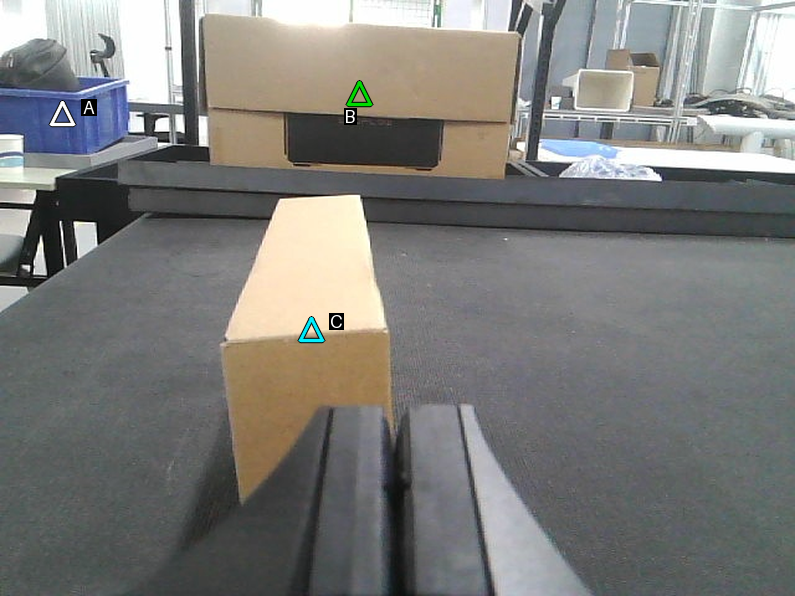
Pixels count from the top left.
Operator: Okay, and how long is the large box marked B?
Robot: 18.8in
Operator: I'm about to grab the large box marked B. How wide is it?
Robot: 8.4in
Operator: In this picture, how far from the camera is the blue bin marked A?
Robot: 59.8in
